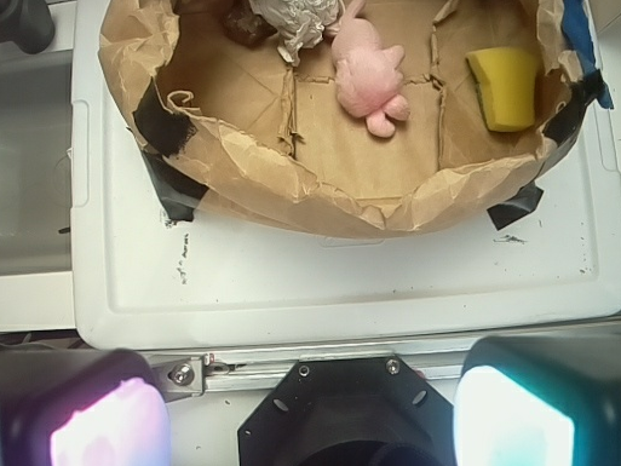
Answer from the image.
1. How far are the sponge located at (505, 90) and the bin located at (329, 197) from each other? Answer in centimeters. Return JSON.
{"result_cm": 17.6}
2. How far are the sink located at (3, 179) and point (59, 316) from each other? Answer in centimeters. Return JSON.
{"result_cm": 14.0}
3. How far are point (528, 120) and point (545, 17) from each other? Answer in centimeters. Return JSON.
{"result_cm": 9.6}
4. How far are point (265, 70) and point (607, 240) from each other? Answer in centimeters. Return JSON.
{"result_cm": 28.3}
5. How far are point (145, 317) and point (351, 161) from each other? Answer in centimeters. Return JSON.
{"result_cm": 18.7}
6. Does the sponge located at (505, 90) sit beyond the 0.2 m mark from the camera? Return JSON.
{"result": true}
